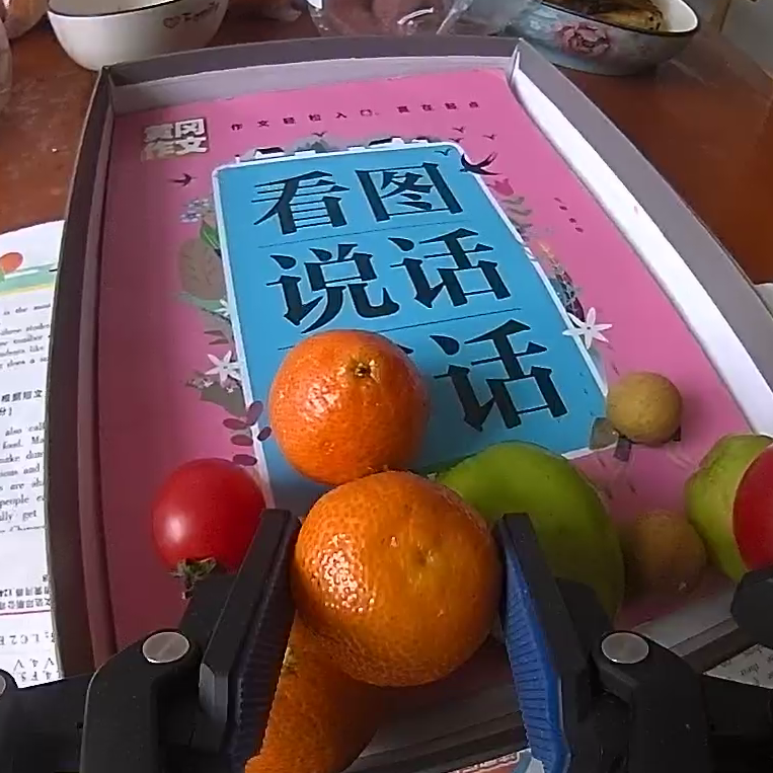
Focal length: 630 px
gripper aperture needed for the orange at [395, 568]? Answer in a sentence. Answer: The span of the orange at [395, 568] from edge to edge is 3.6 cm.
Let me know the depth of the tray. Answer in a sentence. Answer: From the viewpoint of this photo, the tray is 29.3 cm away.
